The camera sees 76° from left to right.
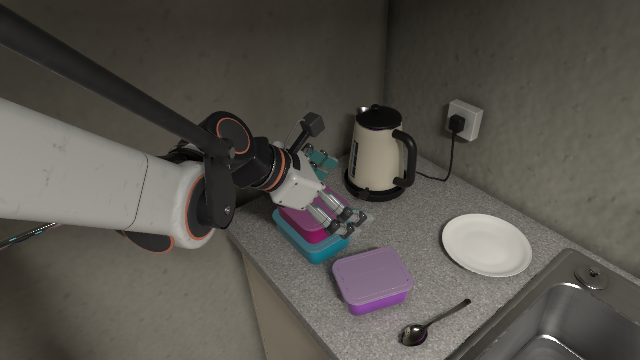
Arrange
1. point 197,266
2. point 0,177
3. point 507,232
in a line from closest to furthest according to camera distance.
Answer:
point 0,177 → point 507,232 → point 197,266

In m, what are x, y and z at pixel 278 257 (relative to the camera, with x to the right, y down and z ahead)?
(-0.099, 0.185, 0.971)

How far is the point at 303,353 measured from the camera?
43.83 inches

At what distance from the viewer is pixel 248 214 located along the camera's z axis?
109.5cm

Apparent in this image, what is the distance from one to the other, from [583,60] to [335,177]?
664 mm

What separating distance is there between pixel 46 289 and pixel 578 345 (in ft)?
3.943

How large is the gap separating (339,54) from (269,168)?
69.2 centimetres

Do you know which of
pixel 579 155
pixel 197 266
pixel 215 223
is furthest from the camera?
pixel 197 266

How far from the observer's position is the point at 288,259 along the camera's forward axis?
0.965m

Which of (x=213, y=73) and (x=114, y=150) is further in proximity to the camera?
(x=213, y=73)

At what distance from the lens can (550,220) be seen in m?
0.999

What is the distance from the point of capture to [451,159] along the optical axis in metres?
1.112

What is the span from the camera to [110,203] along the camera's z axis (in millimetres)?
293

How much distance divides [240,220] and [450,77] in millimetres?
668

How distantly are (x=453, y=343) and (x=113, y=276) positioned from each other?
2.620 feet

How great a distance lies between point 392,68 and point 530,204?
542mm

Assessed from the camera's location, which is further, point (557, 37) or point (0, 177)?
point (557, 37)

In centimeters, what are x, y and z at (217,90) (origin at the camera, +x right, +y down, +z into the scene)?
(-23.6, -20.6, 93.5)

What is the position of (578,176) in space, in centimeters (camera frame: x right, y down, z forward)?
(57.0, -0.8, 89.8)

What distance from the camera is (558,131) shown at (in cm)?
89.3

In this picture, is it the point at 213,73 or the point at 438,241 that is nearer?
the point at 213,73

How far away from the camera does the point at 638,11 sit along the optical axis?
69.6 centimetres

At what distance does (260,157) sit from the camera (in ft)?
1.655
